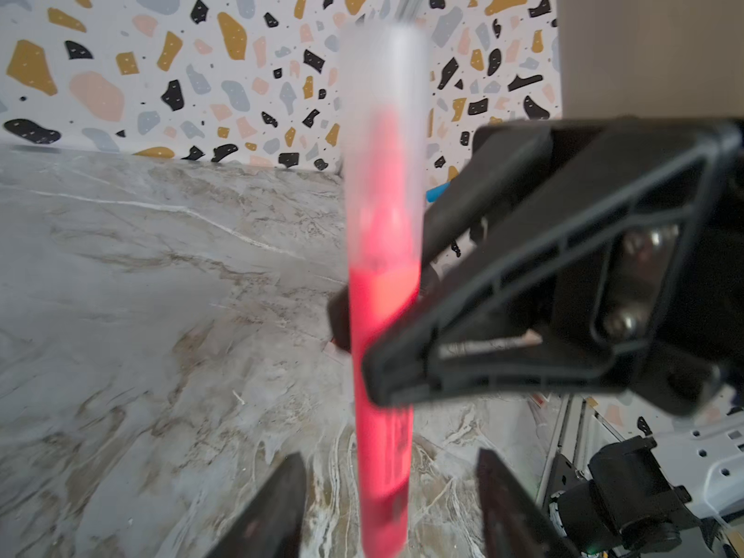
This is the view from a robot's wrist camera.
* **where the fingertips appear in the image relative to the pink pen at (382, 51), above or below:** below
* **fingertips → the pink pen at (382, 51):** 10 cm
